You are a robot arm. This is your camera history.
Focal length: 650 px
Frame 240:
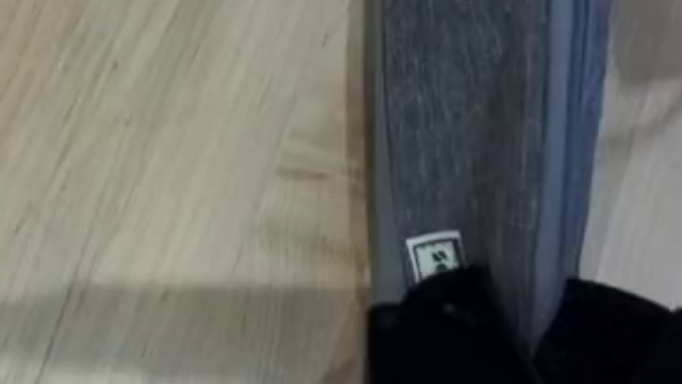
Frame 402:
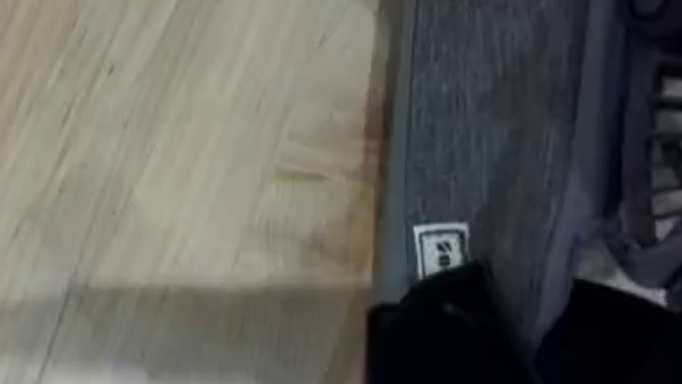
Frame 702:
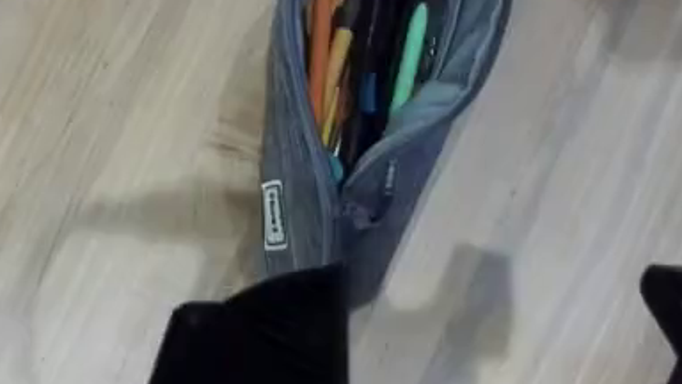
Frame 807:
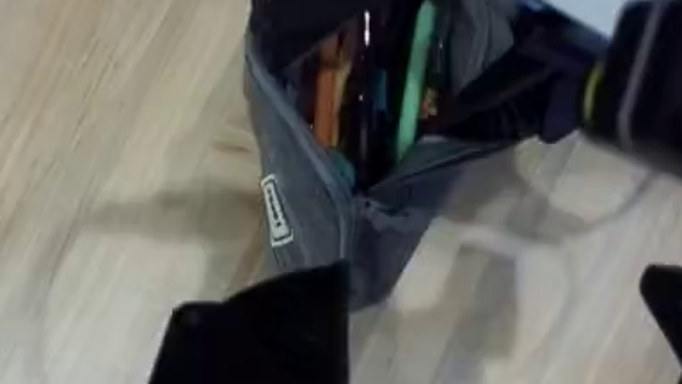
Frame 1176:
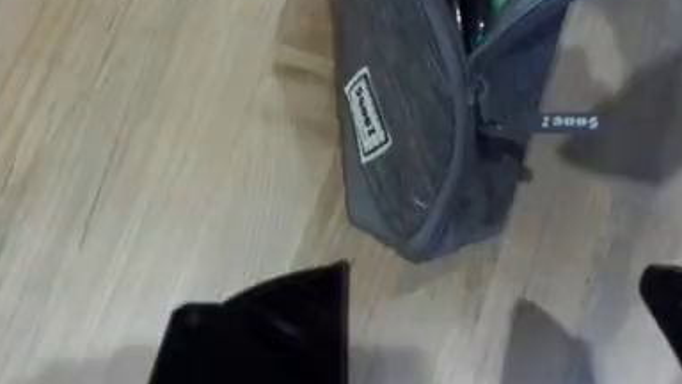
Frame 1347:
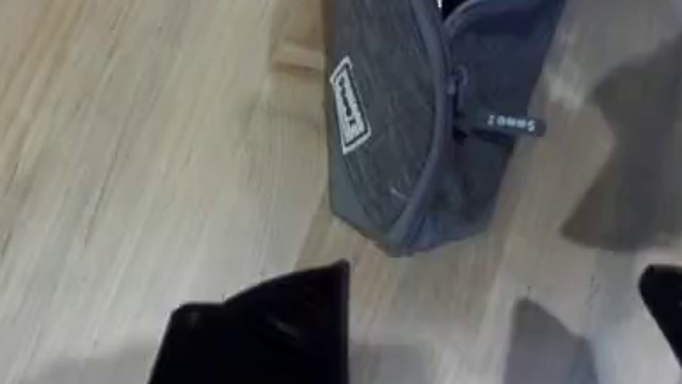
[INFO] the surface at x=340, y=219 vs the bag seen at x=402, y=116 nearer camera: The bag seen at x=402, y=116.
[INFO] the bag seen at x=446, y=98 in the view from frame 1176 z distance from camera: 247 millimeters.
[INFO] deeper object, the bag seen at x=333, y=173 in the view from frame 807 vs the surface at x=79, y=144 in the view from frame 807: The surface at x=79, y=144 in the view from frame 807.
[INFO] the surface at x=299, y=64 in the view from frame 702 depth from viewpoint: 329 millimeters.
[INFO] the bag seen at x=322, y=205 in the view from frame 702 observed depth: 319 millimeters.
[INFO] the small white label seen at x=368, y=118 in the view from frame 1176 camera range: 279 millimeters.
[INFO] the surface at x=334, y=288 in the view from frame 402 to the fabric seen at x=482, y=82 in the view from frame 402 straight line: 97 millimeters.
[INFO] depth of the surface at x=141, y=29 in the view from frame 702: 390 millimeters.
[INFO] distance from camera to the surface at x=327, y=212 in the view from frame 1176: 307 millimeters.
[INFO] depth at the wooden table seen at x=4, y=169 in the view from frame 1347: 297 millimeters.
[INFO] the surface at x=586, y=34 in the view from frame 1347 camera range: 347 millimeters.
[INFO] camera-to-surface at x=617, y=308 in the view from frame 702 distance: 413 millimeters.
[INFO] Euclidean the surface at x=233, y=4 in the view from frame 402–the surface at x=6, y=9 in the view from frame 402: 85 millimeters.
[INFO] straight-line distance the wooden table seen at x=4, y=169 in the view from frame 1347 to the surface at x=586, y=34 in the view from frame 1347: 297 millimeters.
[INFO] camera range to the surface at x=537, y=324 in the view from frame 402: 168 millimeters.
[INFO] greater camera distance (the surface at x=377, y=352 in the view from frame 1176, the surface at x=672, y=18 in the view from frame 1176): The surface at x=672, y=18 in the view from frame 1176.
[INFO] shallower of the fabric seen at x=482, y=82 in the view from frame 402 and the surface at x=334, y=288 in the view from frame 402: The fabric seen at x=482, y=82 in the view from frame 402.
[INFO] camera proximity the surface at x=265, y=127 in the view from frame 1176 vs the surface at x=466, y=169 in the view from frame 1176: The surface at x=466, y=169 in the view from frame 1176.
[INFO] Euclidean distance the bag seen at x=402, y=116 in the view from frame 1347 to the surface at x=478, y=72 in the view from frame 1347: 35 millimeters.
